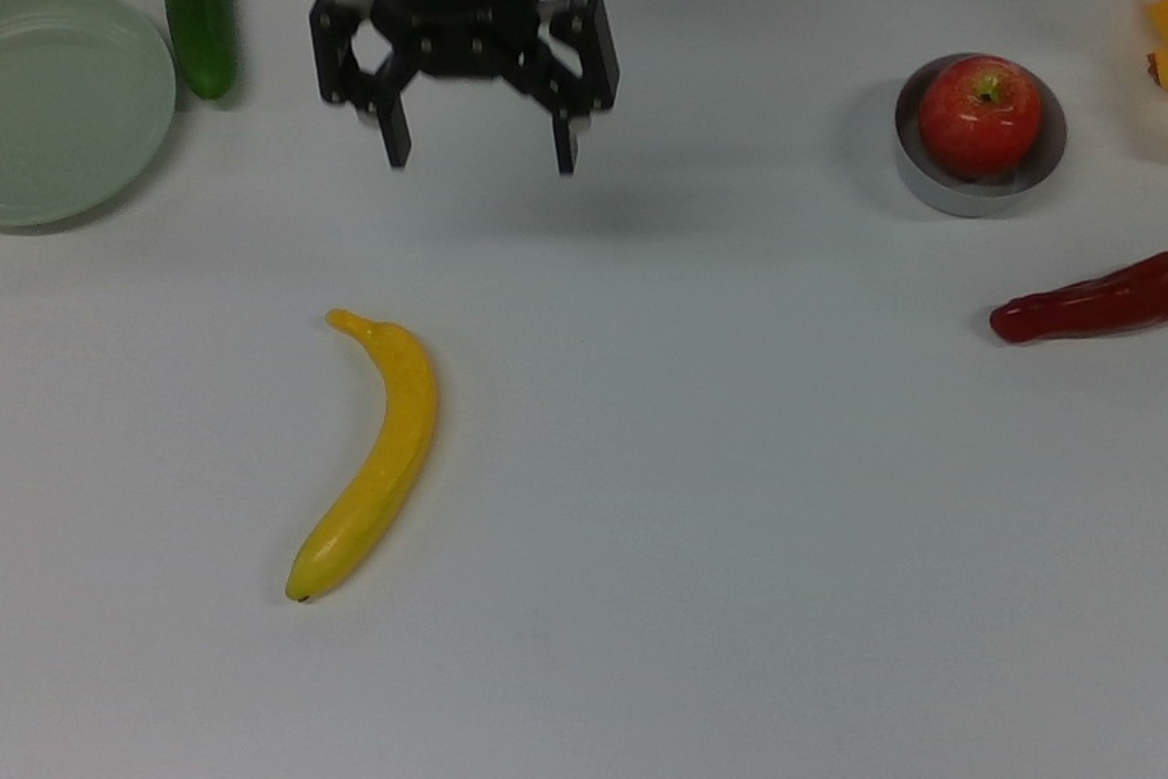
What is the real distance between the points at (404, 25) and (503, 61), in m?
0.051
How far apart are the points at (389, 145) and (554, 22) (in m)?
0.122
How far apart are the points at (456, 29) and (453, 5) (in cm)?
4.1
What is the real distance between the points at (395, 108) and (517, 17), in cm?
10.3
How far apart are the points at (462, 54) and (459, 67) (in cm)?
0.9
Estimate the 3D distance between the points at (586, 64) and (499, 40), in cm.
4.3
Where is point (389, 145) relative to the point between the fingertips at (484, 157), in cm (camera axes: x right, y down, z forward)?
-4.9, -0.5, -1.2
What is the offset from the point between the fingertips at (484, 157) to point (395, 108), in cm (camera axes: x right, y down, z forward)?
-4.5, -2.4, -1.5
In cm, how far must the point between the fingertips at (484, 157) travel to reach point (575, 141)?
5.7
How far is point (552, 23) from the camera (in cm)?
65.2
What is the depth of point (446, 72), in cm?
67.5
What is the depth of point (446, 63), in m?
0.670
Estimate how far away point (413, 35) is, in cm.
65.4
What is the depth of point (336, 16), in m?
0.657
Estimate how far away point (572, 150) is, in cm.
70.7
